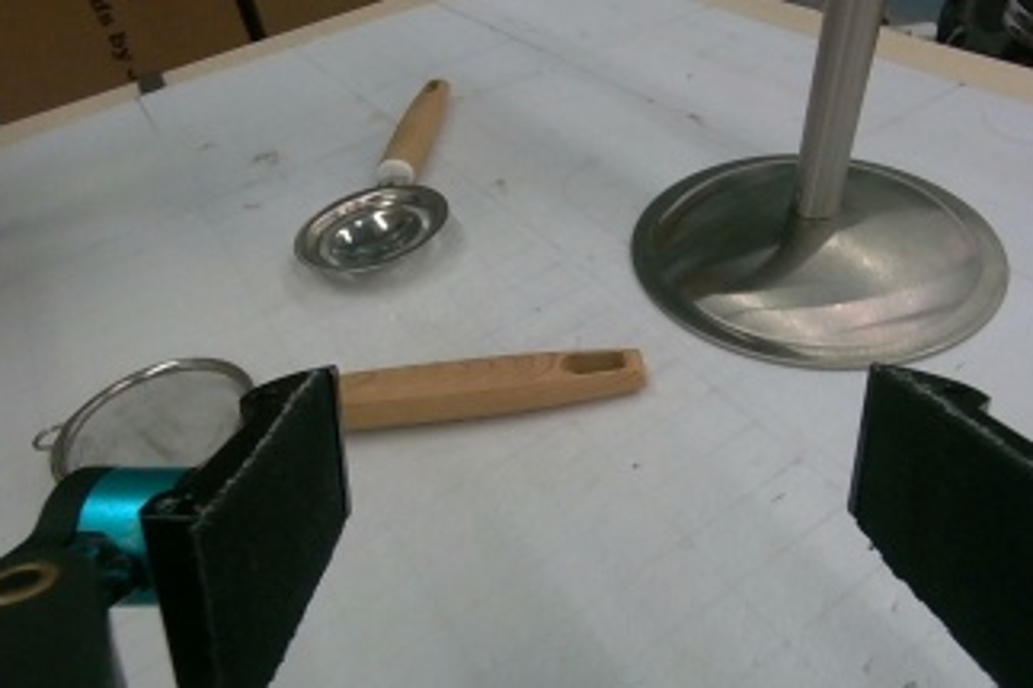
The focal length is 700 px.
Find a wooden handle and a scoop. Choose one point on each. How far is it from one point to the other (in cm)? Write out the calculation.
Wooden handle: pixel (487, 388), depth ~ 23.5 cm
Scoop: pixel (378, 225), depth ~ 32.8 cm
Offset across the image ~ 9.5 cm
Depth offset = 32.8 - 23.5 = 9.3 cm
Straight-line distance = sqrt(offset across the image**2 + depth offset**2) = sqrt(9.5**2 + 9.3**2) = 13.3 cm
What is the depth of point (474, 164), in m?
0.381
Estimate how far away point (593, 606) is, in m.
0.191
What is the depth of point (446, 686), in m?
0.181
